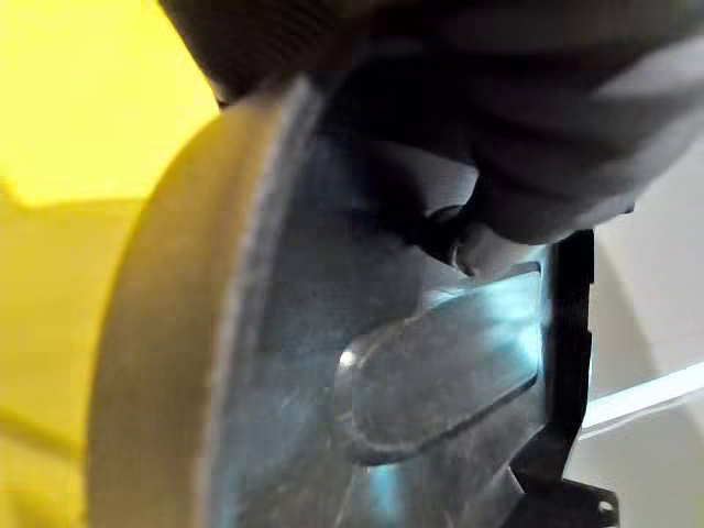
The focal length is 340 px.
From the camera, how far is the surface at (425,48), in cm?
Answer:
Somewhere near 4.8 cm.
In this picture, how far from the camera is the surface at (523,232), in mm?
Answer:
It's 77 mm away.
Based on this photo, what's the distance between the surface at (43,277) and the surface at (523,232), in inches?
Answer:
About 6.2 in apart.
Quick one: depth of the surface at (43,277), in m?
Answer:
Maybe 0.123 m.
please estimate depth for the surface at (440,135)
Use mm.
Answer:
That's 74 mm.
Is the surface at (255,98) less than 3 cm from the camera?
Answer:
No.
